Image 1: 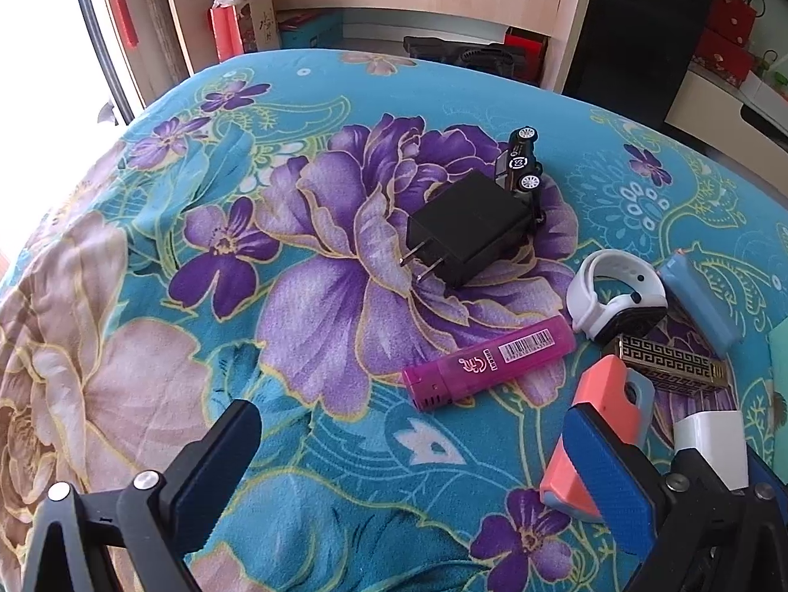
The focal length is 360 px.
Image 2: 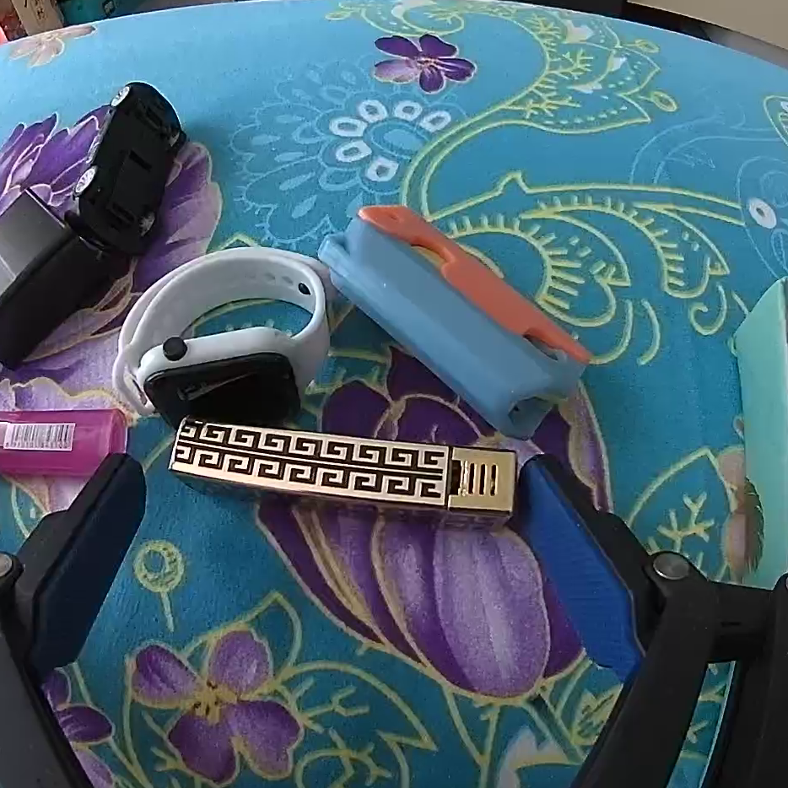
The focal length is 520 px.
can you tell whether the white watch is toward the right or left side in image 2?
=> Left.
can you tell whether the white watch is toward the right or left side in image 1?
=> Right.
